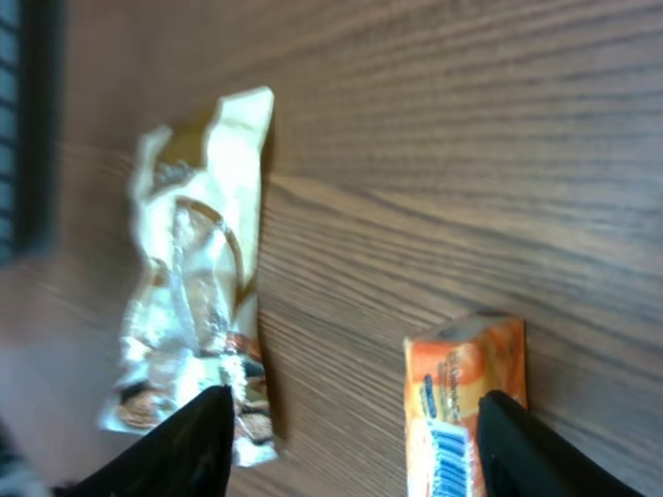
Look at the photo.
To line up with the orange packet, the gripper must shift right.
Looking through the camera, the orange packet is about 136 mm away.
